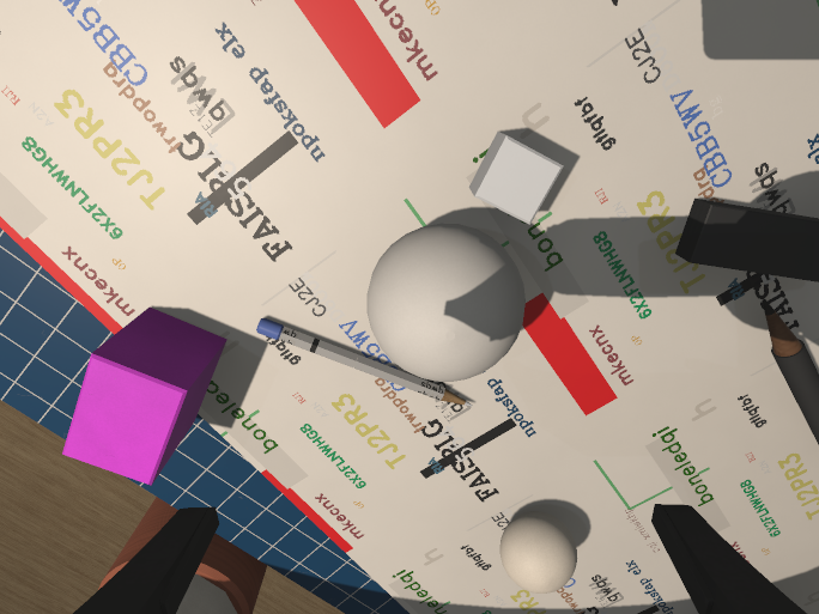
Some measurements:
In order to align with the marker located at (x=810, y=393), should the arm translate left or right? The lateral correction needed for the marker located at (x=810, y=393) is to the right.
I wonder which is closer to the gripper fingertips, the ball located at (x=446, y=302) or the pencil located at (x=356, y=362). Checking the ball located at (x=446, y=302) against the pencil located at (x=356, y=362), the one nearer my gripper is the ball.
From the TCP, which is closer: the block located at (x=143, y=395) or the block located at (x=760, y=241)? The jaws are nearer to one of the block located at (x=143, y=395) and the block located at (x=760, y=241), namely the block located at (x=143, y=395).
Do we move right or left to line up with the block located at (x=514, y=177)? To center on the block located at (x=514, y=177), the arm must translate right.
